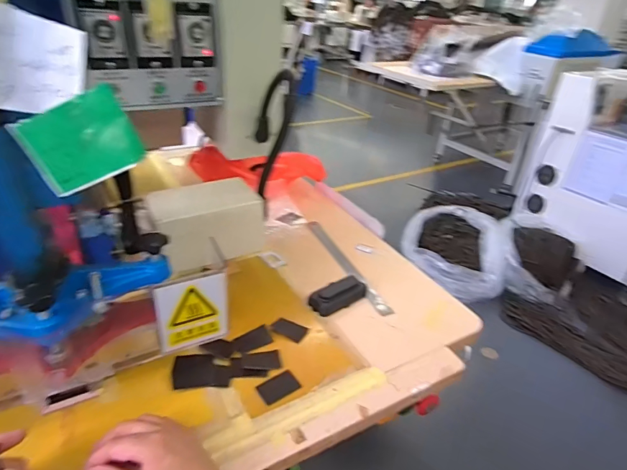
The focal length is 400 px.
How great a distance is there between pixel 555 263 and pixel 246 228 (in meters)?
1.94

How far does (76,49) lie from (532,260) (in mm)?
2231

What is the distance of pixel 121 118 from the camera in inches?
12.41

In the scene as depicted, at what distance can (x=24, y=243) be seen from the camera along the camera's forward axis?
407mm

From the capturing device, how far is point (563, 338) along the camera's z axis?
5.898ft

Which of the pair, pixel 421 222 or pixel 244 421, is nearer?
pixel 244 421

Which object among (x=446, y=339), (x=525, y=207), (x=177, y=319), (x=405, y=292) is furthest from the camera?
(x=525, y=207)

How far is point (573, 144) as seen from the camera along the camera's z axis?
2063 millimetres

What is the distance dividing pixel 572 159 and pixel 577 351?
3.167ft

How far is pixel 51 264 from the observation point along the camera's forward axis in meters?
0.43

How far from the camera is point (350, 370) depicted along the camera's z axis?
1.888 ft

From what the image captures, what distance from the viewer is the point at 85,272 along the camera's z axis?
18.08 inches

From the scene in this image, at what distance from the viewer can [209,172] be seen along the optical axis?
926 millimetres

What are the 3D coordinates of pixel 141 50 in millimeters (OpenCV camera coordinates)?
(-243, -260, 570)

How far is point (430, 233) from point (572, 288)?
771 mm

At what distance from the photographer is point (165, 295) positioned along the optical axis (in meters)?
0.46

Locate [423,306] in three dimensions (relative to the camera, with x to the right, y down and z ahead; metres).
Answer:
(0.203, 0.132, 0.743)

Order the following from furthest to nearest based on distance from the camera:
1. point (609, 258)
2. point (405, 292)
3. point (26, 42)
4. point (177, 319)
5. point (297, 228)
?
point (609, 258) → point (297, 228) → point (405, 292) → point (177, 319) → point (26, 42)

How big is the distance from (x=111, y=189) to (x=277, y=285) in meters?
0.41

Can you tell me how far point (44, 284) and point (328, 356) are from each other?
1.215ft

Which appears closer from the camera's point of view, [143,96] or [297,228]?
[143,96]

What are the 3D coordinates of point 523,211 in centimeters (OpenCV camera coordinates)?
(121.2, -13.5, 233.6)

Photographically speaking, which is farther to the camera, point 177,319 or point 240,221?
point 240,221
